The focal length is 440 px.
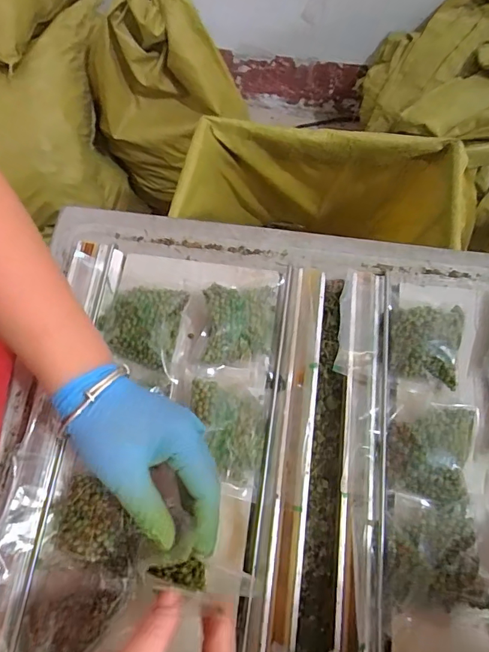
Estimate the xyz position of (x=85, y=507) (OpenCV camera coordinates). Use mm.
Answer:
(-133, 152, 366)

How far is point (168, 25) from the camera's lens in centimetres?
90.0

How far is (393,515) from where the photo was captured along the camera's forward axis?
14.89 inches

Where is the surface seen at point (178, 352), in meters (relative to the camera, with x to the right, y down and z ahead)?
(-0.065, 0.026, 0.436)

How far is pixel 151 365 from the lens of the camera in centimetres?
42.2

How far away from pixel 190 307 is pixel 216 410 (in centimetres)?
11.5

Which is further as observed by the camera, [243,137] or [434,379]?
[243,137]

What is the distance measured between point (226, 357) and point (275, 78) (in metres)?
1.419

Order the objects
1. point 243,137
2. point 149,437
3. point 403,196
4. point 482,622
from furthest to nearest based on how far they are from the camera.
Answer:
point 403,196 → point 243,137 → point 482,622 → point 149,437

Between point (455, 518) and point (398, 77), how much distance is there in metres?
1.206

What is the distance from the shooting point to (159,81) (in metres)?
0.979

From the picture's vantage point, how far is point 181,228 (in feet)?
1.656

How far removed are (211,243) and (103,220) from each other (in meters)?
0.126

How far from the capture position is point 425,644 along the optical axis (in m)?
0.374

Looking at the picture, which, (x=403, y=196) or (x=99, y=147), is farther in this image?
(x=99, y=147)

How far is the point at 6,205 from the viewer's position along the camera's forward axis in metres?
0.293

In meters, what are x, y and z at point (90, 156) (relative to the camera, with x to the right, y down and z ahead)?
(-0.383, -0.420, 1.098)

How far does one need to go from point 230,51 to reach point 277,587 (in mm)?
1556

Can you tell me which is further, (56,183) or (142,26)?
(56,183)

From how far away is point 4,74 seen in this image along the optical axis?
2.982ft

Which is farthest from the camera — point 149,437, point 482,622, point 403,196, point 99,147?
point 99,147

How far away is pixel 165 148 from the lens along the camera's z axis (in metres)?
1.066

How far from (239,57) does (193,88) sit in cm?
62.6
